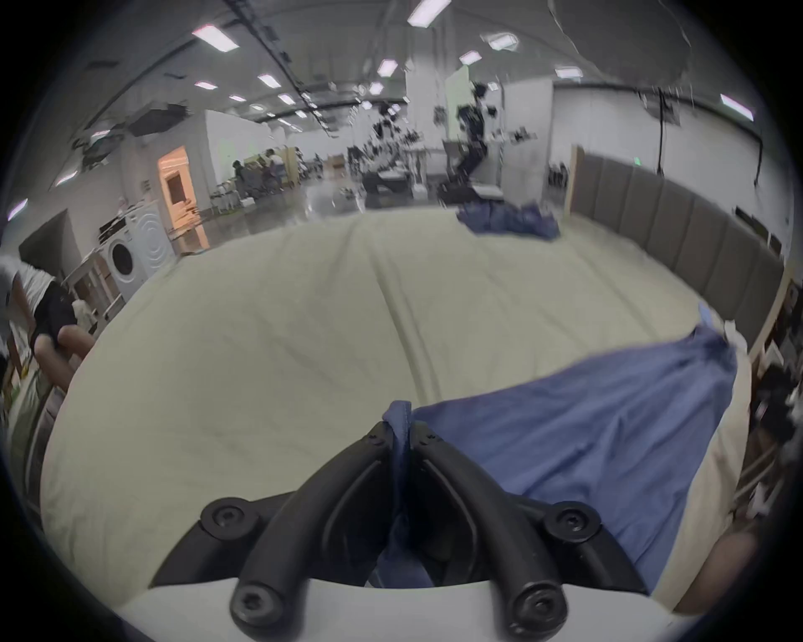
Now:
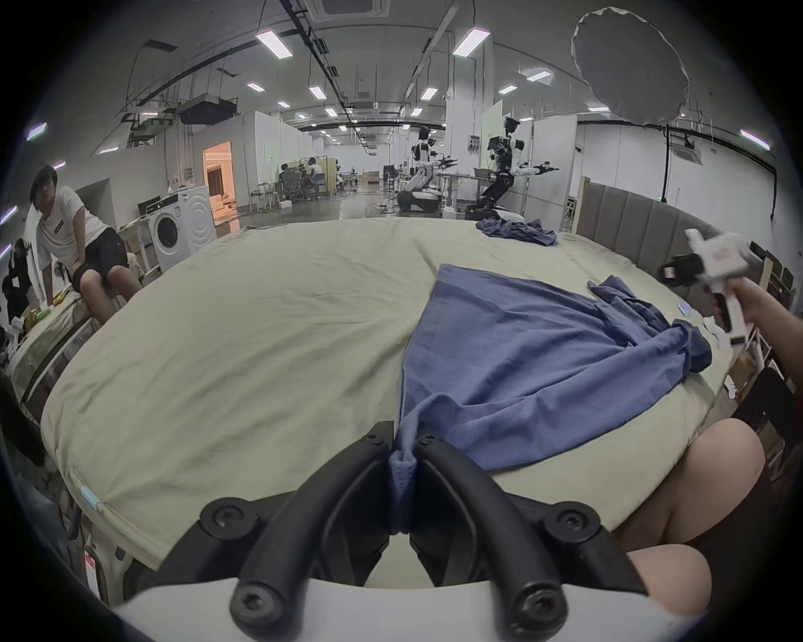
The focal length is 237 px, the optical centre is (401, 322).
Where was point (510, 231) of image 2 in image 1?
[504, 223]
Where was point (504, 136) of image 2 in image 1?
[474, 103]
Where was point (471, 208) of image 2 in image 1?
[443, 185]
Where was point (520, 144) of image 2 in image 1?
[492, 111]
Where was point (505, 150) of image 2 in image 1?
[475, 119]
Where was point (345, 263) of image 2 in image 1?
[267, 335]
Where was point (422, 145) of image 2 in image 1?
[383, 121]
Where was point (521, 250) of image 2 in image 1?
[524, 255]
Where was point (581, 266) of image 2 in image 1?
[600, 271]
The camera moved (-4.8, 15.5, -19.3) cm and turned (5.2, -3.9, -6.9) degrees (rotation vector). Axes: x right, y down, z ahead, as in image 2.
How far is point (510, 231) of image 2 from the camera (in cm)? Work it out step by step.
In image 1: (504, 223)
Lens distortion: too large to triangulate
Depth ≈ 79.9 cm
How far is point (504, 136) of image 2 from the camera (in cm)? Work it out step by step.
In image 1: (474, 103)
Lens distortion: too large to triangulate
Depth ≈ 206.4 cm
